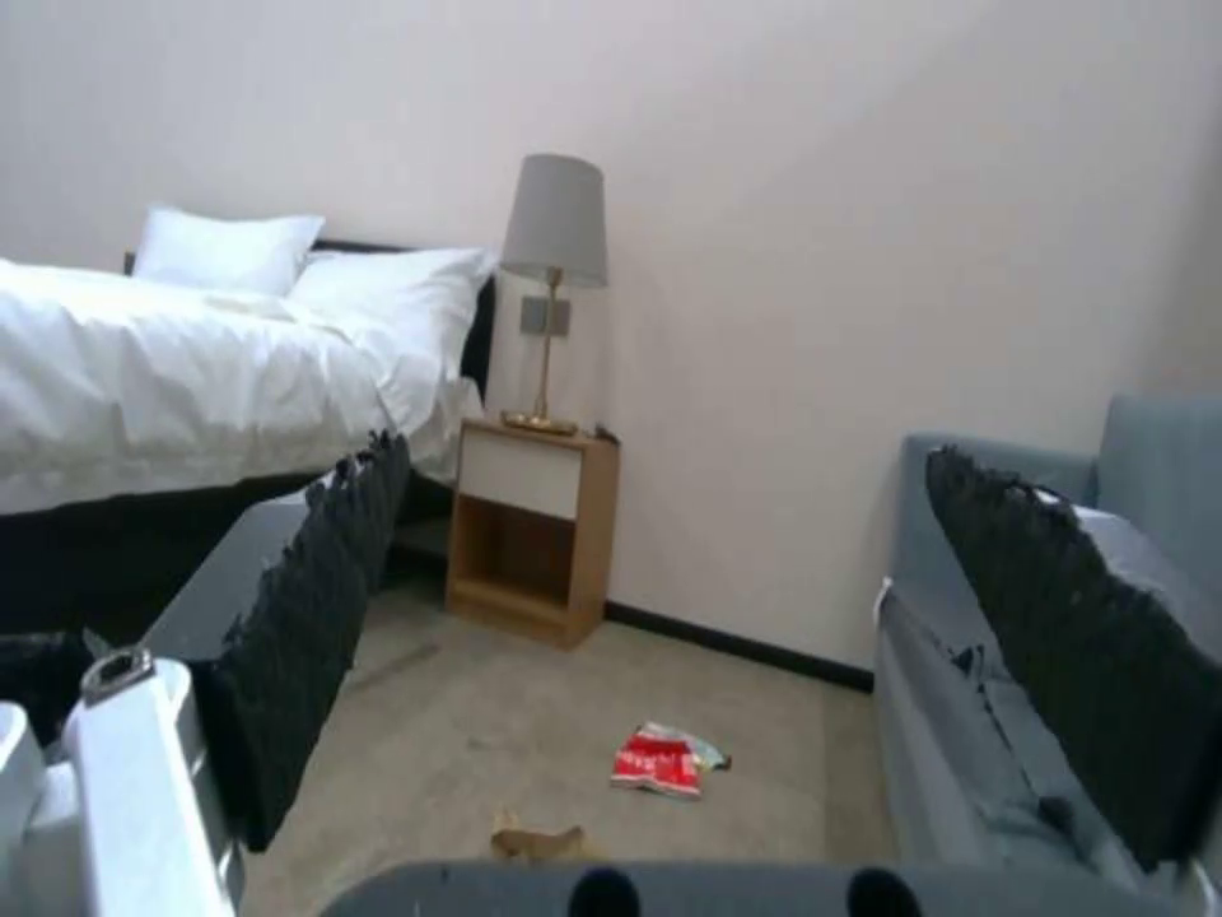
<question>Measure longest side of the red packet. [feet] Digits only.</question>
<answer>0.5</answer>
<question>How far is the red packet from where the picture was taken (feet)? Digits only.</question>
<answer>3.9</answer>
